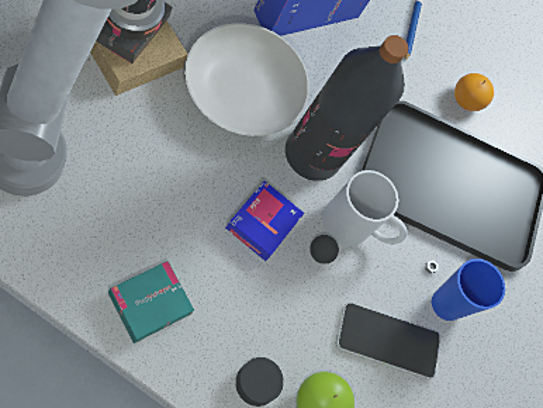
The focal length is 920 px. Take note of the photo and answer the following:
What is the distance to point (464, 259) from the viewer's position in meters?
1.37

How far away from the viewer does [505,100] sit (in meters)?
1.50

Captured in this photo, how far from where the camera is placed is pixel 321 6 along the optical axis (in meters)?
1.38

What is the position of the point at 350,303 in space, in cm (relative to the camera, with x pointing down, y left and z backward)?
(13.4, -10.7, -128.6)

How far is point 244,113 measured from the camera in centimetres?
135.2

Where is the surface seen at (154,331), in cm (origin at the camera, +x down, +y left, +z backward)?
(16.1, 14.9, -118.4)

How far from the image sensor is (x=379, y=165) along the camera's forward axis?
1.39 meters

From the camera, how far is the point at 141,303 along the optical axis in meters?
1.19

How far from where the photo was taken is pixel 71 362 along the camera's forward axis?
194.5 centimetres

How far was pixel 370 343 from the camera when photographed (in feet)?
4.17

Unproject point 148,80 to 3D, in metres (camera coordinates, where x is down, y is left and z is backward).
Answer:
(-0.178, 0.178, -1.326)

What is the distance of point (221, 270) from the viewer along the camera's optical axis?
49.57 inches
